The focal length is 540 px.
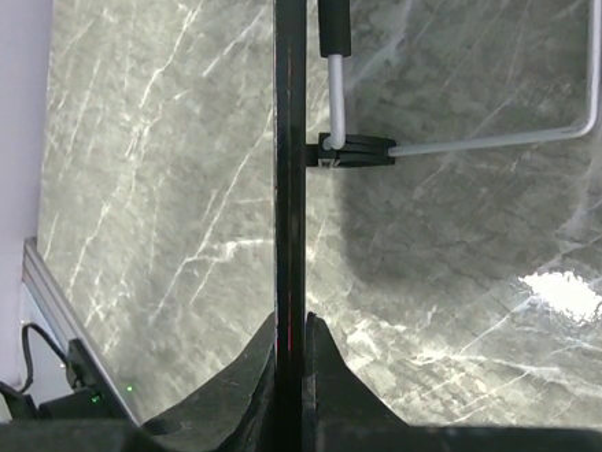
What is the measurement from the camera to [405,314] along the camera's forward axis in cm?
29.1

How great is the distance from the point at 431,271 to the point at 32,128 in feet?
1.98

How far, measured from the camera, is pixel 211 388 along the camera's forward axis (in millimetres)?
92

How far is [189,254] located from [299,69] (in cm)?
36.0

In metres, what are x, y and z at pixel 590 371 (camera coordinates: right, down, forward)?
(0.123, 0.062, 0.221)

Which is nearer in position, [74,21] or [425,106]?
[425,106]

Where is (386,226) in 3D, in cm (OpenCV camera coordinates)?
(4.7, 0.1, 29.6)

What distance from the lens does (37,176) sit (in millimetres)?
736

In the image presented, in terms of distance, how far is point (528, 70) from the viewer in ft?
0.76

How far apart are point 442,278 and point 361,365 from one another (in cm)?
8.2

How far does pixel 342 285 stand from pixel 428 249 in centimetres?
6.7

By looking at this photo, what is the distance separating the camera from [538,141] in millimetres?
230

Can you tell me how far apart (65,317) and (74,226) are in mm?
132

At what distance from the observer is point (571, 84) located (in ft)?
0.71

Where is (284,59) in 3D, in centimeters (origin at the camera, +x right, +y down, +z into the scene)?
(-0.3, -3.2, 10.6)

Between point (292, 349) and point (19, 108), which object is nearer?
point (292, 349)

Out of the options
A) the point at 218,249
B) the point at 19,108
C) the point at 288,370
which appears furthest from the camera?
the point at 19,108

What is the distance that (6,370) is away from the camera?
0.89m

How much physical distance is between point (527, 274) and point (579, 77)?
8.5 centimetres

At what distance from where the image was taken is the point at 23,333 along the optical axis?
82.2 cm

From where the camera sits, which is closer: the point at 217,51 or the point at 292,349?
the point at 292,349

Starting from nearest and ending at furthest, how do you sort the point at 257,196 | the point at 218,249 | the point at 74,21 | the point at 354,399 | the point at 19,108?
1. the point at 354,399
2. the point at 257,196
3. the point at 218,249
4. the point at 74,21
5. the point at 19,108

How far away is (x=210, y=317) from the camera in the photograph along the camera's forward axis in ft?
1.44
